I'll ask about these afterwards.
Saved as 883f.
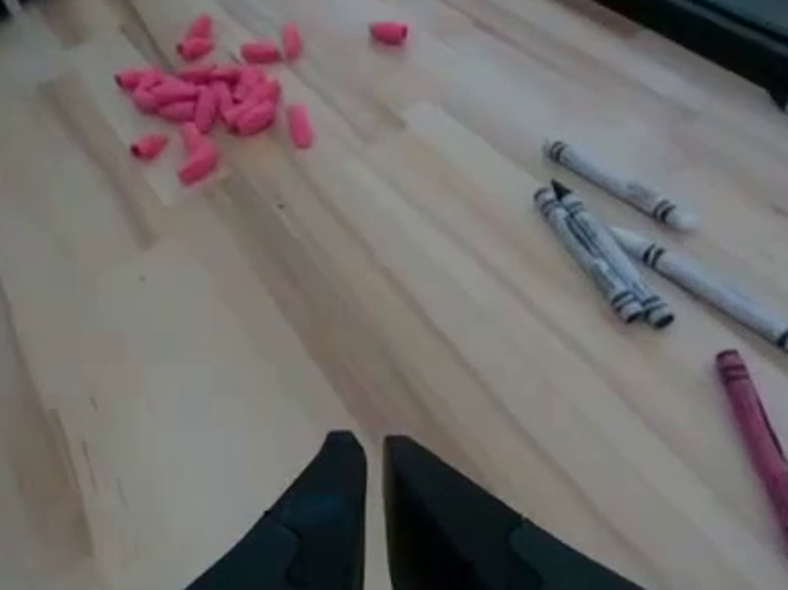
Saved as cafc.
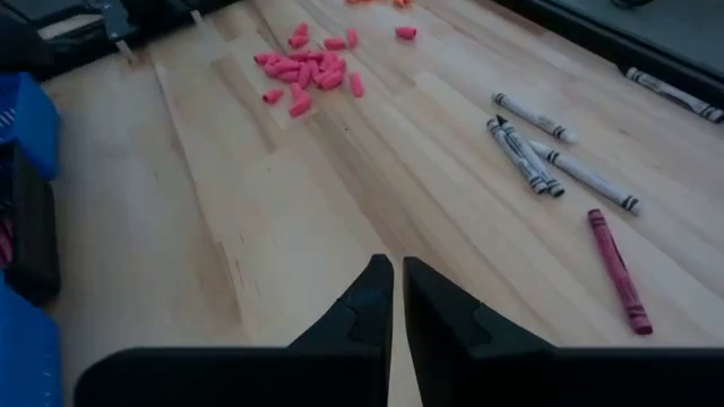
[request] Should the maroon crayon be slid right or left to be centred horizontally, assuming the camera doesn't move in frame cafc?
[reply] Left.
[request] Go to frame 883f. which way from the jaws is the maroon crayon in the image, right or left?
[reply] Right.
